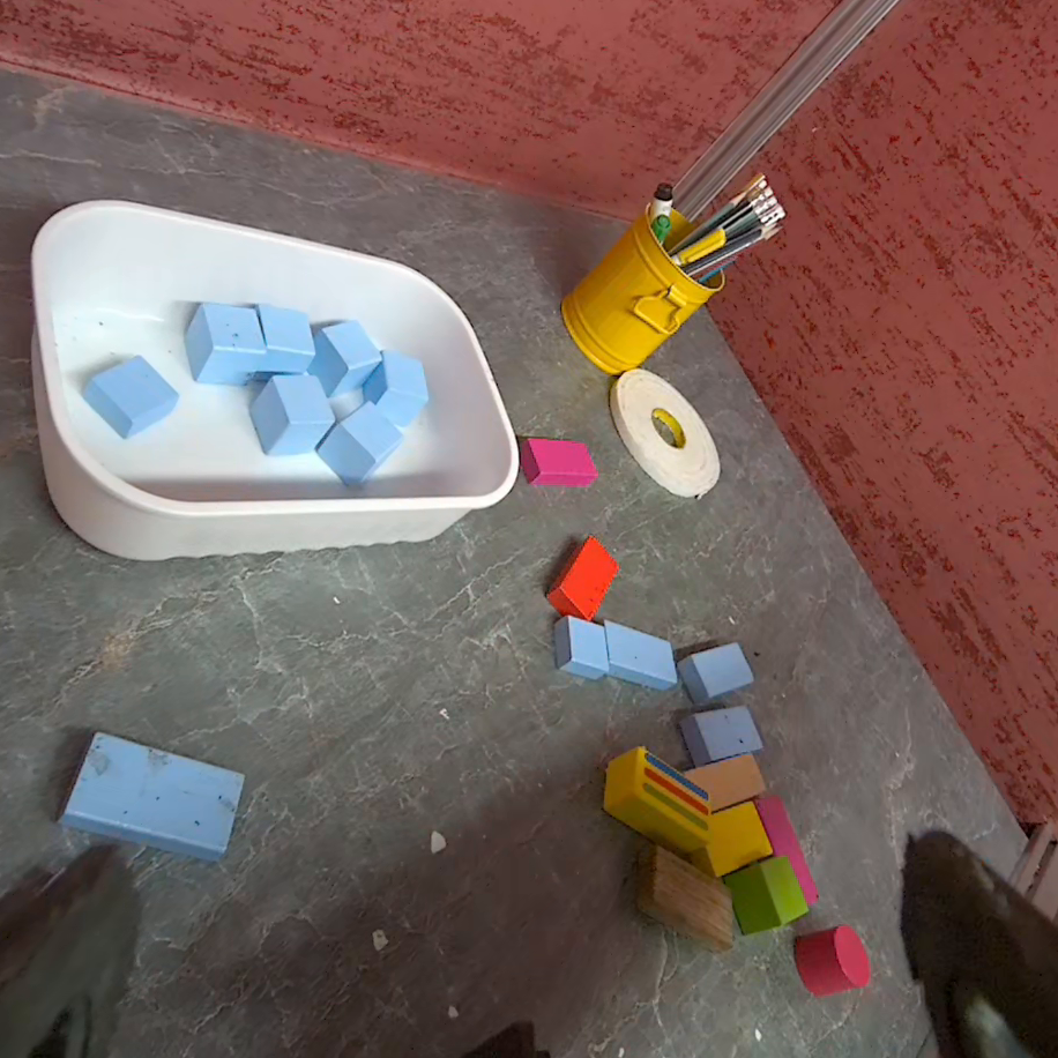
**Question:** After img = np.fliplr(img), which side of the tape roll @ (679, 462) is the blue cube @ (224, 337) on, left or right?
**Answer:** right

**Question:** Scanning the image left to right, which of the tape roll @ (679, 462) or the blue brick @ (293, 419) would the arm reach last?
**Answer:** the tape roll

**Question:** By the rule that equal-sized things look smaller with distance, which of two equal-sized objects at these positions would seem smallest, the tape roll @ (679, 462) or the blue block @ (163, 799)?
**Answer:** the tape roll

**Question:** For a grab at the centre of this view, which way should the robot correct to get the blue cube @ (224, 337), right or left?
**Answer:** left

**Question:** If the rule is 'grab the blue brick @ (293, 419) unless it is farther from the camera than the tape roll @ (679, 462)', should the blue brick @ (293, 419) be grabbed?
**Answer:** yes

